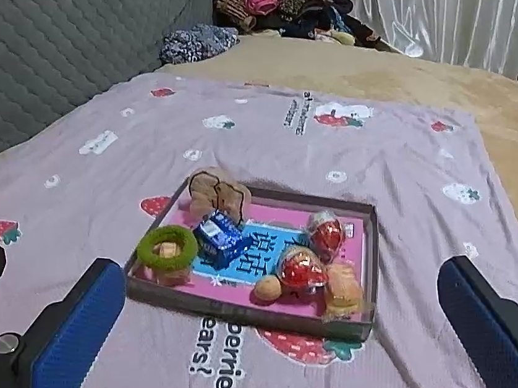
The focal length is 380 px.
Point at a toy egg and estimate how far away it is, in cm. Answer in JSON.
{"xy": [299, 269], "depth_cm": 42.0}
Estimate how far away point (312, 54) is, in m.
1.500
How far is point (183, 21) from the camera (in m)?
1.501
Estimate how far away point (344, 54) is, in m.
1.531
